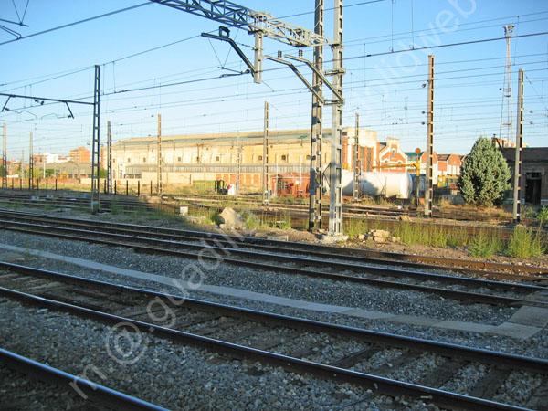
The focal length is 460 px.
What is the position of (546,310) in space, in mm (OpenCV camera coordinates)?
(4550, 1761, 7727)

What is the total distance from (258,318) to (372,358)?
2.00 meters

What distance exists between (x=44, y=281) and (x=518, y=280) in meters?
10.2

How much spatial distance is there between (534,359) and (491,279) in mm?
5400

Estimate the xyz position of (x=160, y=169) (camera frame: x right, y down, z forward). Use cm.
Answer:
(-917, -291, 3734)

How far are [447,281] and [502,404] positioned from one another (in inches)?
230

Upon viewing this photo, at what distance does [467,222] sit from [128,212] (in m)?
17.8

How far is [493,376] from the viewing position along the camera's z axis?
16.8 ft

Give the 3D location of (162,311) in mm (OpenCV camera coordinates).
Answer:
(-1858, 1767, 7688)

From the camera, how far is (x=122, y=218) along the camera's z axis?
78.3 ft

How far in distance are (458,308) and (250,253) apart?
20.0ft

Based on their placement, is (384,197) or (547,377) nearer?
(547,377)

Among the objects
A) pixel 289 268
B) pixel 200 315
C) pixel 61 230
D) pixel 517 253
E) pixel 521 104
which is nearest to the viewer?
pixel 200 315

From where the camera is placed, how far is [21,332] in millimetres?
6477

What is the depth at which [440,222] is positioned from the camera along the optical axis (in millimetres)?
21484

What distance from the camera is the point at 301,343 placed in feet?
20.4

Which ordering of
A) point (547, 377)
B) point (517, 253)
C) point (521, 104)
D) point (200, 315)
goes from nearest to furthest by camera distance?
point (547, 377) < point (200, 315) < point (517, 253) < point (521, 104)

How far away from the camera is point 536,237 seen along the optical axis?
14.3m

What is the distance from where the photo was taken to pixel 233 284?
1012cm

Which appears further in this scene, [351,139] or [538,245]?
[351,139]

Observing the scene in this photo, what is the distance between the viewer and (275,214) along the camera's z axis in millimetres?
23828

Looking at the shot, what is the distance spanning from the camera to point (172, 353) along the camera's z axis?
18.9ft

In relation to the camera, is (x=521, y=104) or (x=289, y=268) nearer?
(x=289, y=268)
